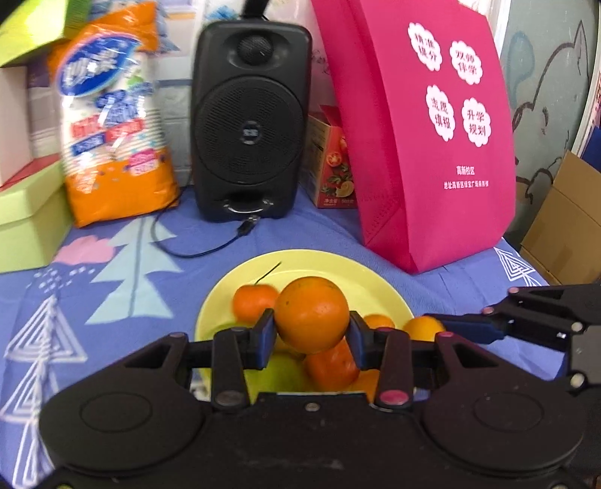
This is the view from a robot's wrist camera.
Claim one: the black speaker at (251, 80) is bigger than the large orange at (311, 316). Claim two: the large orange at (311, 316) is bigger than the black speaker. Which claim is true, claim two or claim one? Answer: claim one
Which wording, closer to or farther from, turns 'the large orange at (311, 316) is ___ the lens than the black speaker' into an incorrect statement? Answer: farther from
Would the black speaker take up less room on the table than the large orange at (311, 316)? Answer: no
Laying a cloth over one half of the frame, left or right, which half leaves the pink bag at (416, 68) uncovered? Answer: left
